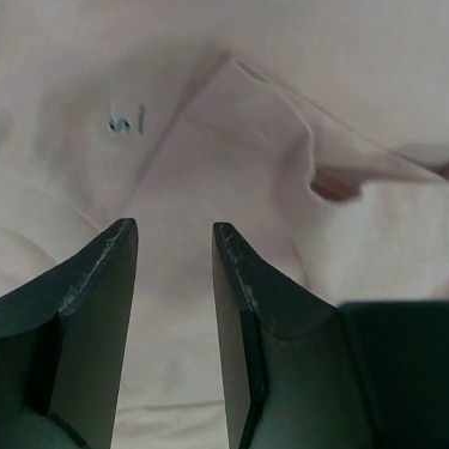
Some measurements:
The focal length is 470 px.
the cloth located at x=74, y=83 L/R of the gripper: left
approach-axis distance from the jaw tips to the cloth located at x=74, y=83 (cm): 4.8
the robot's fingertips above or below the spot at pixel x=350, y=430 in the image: above
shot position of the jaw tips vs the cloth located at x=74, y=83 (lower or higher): lower
